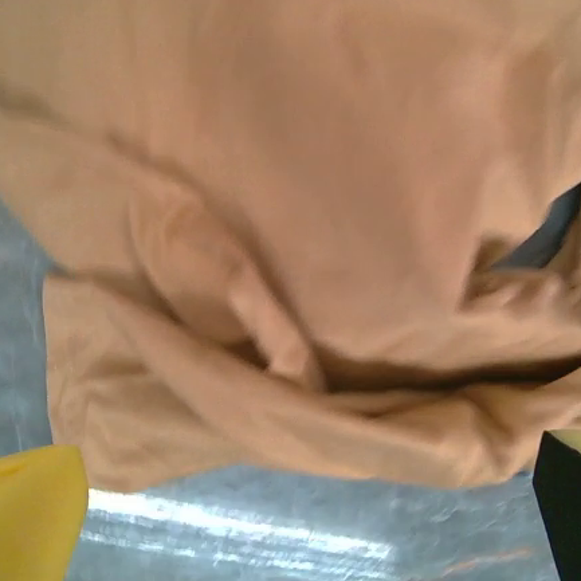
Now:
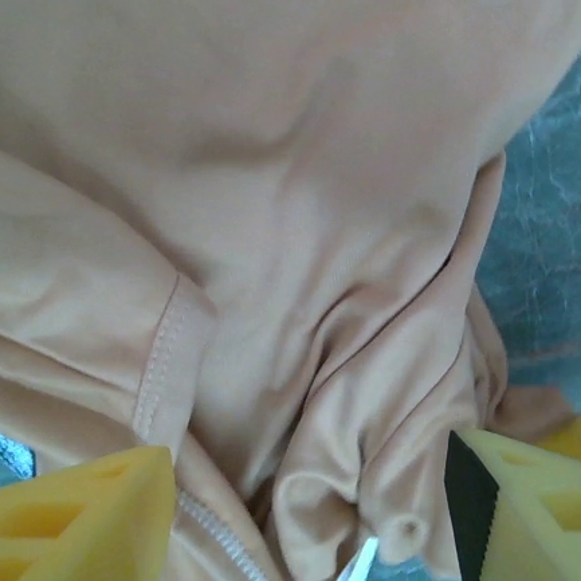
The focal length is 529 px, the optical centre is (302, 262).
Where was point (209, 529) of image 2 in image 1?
out of view
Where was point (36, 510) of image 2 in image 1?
on the gripper
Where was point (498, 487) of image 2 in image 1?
on the gripper
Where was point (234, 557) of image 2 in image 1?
out of view
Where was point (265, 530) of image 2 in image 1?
out of view
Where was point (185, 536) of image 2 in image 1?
out of view
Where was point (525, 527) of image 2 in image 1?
on the gripper
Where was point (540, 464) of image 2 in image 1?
on the gripper
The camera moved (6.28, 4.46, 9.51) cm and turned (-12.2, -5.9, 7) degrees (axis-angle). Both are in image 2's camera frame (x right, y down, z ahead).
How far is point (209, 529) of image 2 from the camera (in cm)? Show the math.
Match in image 1: out of view, so can't triangulate
Depth ≈ 15.7 cm
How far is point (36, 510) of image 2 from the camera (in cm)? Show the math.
Match in image 1: it moves with the camera, so can't triangulate
Depth ≈ 6.8 cm
